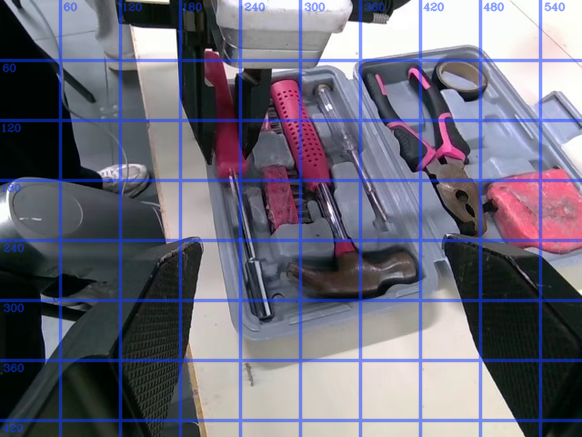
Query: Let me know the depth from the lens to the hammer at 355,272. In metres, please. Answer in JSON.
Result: {"value_m": 0.207}
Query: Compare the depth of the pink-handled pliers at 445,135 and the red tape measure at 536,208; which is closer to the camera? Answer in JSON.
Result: {"value": "red tape measure"}
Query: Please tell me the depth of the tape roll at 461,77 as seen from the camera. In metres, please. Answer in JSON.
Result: {"value_m": 0.296}
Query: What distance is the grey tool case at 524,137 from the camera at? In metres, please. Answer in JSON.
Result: {"value_m": 0.260}
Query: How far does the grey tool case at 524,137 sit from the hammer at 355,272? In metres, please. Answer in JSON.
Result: {"value_m": 0.174}
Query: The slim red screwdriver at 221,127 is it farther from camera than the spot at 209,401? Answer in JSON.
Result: {"value": true}
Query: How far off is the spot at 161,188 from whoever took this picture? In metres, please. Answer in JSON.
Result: {"value_m": 0.251}
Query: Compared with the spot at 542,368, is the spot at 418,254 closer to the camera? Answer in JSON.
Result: {"value": false}
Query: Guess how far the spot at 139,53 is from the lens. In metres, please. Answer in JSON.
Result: {"value_m": 0.325}
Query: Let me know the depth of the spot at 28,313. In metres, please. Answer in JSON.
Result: {"value_m": 0.288}
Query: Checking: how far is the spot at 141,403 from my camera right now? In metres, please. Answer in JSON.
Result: {"value_m": 0.063}
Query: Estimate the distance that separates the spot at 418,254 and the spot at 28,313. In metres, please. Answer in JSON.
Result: {"value_m": 0.302}
